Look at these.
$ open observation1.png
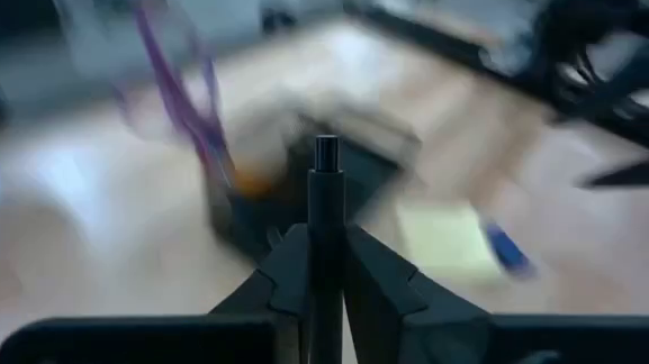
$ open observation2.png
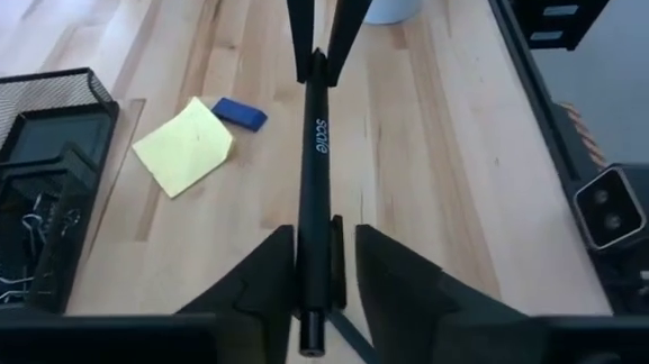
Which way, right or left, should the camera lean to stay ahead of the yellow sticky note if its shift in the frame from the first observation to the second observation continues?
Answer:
left
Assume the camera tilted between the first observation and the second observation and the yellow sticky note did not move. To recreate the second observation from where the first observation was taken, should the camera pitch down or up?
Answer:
down
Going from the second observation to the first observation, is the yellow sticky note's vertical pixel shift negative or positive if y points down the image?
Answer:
positive
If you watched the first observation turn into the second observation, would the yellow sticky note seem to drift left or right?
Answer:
left
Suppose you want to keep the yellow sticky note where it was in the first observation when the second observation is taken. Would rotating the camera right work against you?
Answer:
yes
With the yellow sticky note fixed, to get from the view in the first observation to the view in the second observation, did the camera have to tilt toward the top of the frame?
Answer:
no
